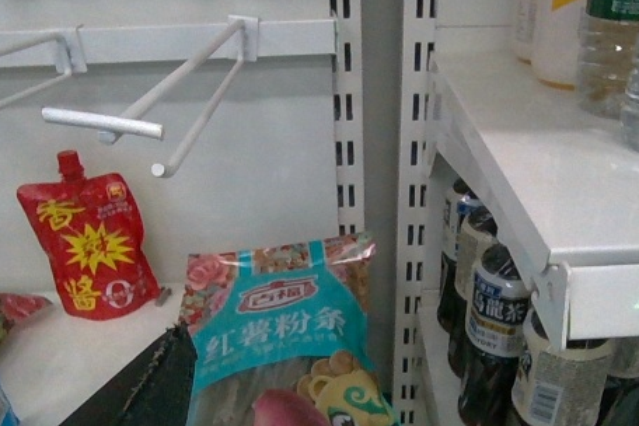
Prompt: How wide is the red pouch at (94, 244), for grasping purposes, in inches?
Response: 3.7in

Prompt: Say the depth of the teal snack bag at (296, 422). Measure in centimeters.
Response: 39.2cm

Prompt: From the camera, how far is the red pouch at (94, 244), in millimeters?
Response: 539mm

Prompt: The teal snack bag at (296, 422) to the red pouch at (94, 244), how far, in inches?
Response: 11.2in

